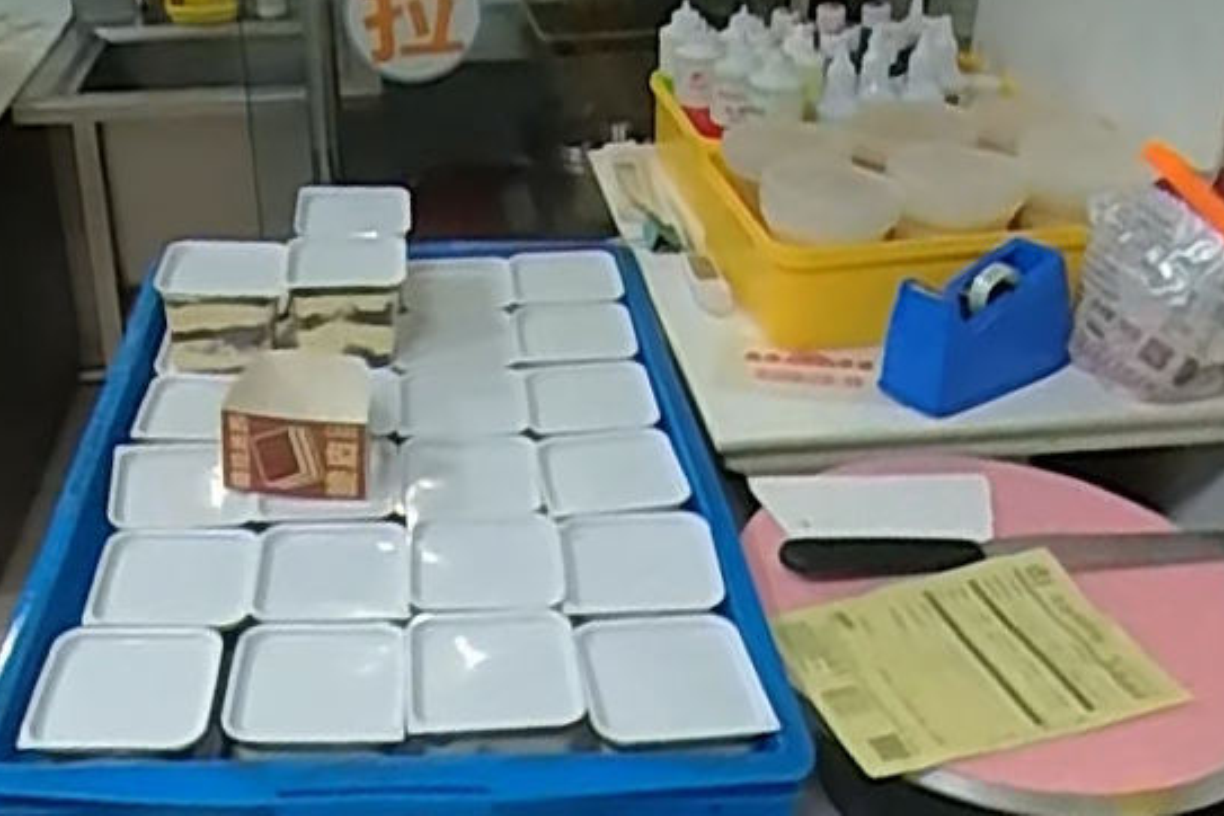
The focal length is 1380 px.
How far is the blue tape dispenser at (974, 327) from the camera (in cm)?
99.0
